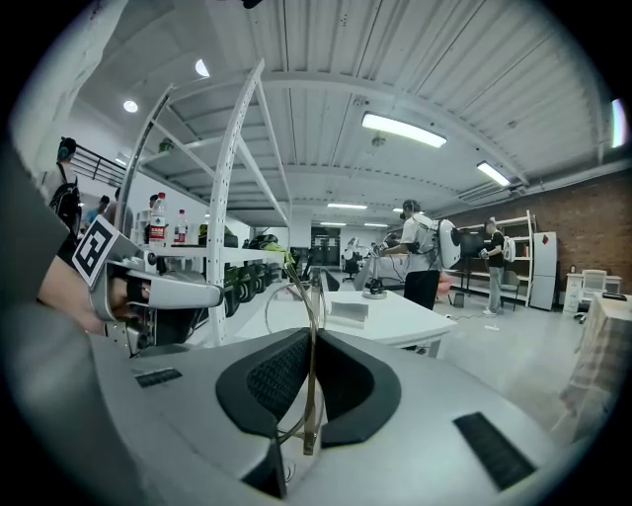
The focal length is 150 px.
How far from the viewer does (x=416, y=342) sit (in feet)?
1.365

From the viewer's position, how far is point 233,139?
39.6cm

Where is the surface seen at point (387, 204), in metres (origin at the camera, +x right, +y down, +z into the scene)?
(2.257, -1.552, 4.360)

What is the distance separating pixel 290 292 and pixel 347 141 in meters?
2.544

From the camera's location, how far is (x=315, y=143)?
221.5cm

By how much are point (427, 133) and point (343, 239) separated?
3.694 meters

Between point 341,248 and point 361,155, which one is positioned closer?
point 361,155

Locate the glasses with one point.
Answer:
(296, 281)

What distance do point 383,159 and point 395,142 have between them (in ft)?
1.709

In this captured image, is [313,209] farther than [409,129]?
Yes

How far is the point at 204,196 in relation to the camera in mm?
942

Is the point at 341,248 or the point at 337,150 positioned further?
the point at 341,248

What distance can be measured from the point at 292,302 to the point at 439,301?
3.695 metres

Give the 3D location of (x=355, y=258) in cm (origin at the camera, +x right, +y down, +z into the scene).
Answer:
(144.3, 20.8, 536.1)

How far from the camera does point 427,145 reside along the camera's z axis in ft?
6.101

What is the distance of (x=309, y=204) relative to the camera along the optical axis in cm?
422.0

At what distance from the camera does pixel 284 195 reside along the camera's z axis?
2022mm

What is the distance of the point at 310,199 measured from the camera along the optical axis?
13.907 feet
